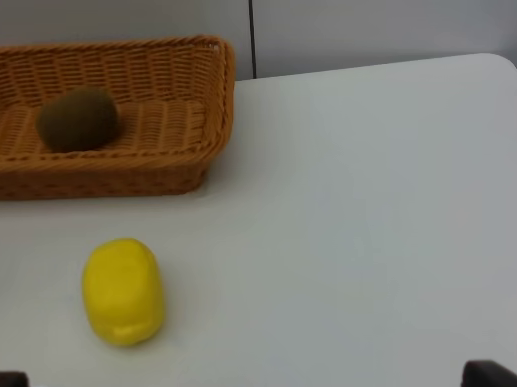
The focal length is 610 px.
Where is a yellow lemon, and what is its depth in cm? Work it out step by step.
Position in the image: (122, 290)
Edge pixels: (114, 240), (131, 344)
Apparent span = √((131 − 114)² + (344 − 240)²) = 105 px
True span ≈ 7.6 cm
Distance from the camera = focal length × true span / apparent span = 610 × 7.6 / 105 = 44.2 cm
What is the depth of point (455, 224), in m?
0.499
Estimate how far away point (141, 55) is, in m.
0.616
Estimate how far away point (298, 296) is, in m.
0.464
